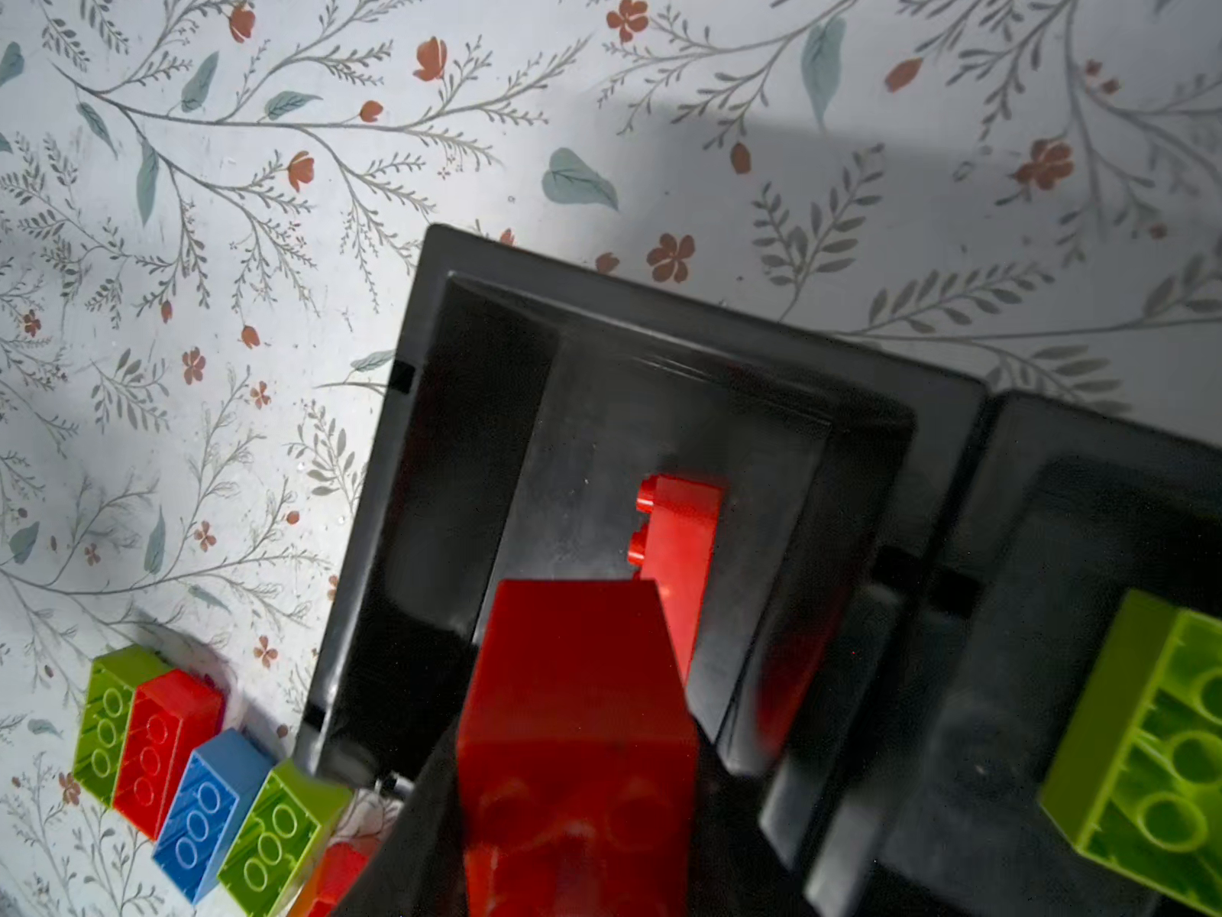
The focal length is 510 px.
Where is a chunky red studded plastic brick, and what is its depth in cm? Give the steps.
Position in the image: (580, 698)
Opposite edges: (457, 748), (696, 748)
Size in the image = 696 − 457 = 239 px
Actual size ≈ 3.2 cm
Distance from the camera = focal length × actual size ÷ size in the image = 510 × 3.2 ÷ 239 = 6.8 cm
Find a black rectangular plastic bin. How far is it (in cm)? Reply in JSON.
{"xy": [421, 445], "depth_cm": 13.1}
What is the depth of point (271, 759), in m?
0.24
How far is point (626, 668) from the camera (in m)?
0.08
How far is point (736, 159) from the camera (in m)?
0.17
